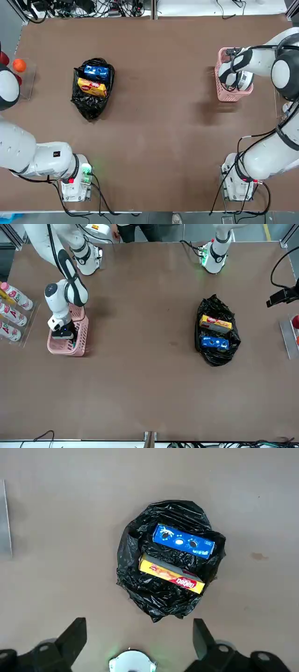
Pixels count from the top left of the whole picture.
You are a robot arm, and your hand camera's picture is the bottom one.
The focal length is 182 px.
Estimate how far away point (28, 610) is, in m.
0.649
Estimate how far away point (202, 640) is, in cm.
11.2
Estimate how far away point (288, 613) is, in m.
0.693
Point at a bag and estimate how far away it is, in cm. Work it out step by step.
Pixel: (154, 597)
Edge pixels: (129, 595), (209, 521)
Apparent size = sqrt((209 - 129)**2 + (595 - 521)**2) = 109 px
Physical size ~ 33.5 cm
Distance = focal length * physical size / apparent size = 182 * 33.5 / 109 = 55.9 cm
